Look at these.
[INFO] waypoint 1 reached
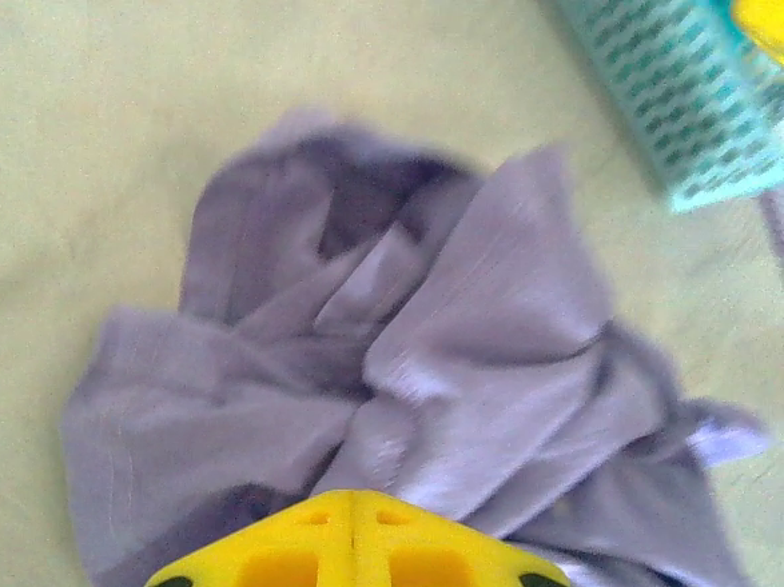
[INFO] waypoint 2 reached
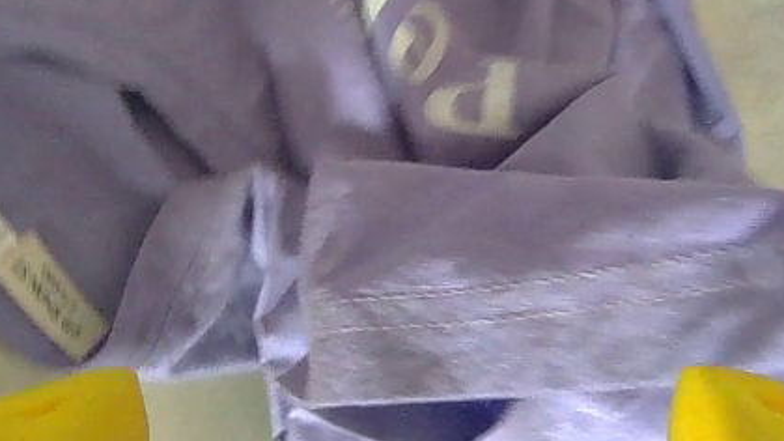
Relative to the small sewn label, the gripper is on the right.
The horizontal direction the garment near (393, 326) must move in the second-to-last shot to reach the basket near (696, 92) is right.
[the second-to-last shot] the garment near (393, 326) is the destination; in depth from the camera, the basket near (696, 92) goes closer
